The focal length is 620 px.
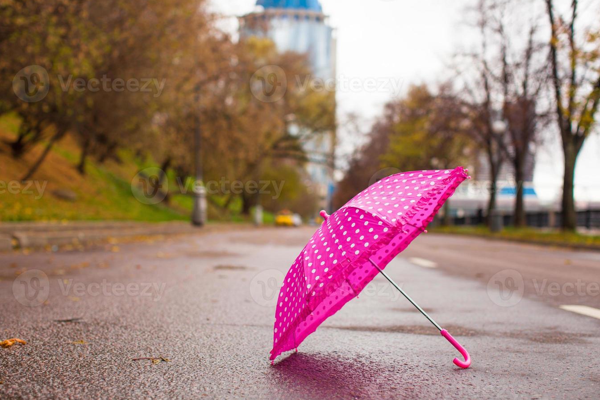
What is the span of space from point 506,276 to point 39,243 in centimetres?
914

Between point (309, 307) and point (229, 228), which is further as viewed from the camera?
point (229, 228)

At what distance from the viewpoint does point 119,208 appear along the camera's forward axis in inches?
974

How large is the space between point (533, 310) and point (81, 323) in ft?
12.7

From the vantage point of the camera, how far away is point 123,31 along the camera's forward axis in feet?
54.9

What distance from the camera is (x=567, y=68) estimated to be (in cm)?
2065

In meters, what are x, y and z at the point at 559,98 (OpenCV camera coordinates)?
(8.53, -3.32, 20.53)

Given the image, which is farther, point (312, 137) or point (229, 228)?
point (312, 137)

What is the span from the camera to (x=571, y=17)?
20.3 metres

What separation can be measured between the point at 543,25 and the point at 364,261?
75.2 ft

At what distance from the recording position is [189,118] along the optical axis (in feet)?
91.1

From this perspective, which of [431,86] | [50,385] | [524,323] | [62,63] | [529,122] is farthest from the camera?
[431,86]

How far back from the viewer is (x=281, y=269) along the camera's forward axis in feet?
31.9

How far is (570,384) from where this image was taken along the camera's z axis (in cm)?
304

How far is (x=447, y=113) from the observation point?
27822 mm

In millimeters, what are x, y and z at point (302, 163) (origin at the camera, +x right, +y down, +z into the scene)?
(146, -2638, 45281)

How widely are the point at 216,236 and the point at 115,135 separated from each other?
16.9 feet

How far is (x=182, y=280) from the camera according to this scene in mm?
7928

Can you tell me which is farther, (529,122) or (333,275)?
(529,122)

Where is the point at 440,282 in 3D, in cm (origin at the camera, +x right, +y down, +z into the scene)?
(182, 107, 808)

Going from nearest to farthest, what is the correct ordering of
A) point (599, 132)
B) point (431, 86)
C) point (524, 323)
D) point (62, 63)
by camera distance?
point (524, 323)
point (62, 63)
point (599, 132)
point (431, 86)

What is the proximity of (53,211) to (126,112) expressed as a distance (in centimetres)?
445

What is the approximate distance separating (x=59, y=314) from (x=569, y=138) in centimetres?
1963
